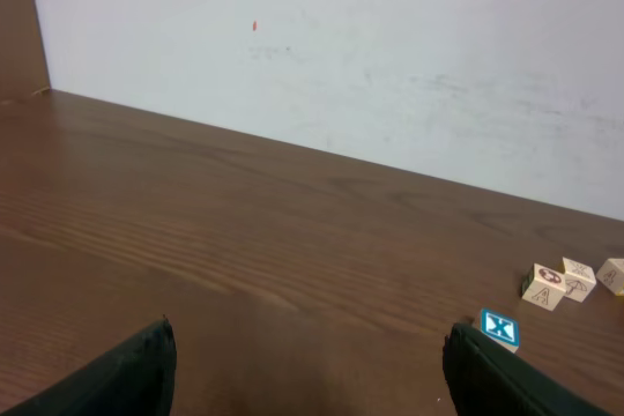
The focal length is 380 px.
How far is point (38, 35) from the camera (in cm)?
59.7
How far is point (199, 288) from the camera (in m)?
0.325
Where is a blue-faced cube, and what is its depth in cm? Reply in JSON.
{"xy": [497, 325], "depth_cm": 30.3}
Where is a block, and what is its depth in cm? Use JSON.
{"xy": [543, 284], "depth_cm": 36.8}
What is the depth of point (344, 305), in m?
0.337
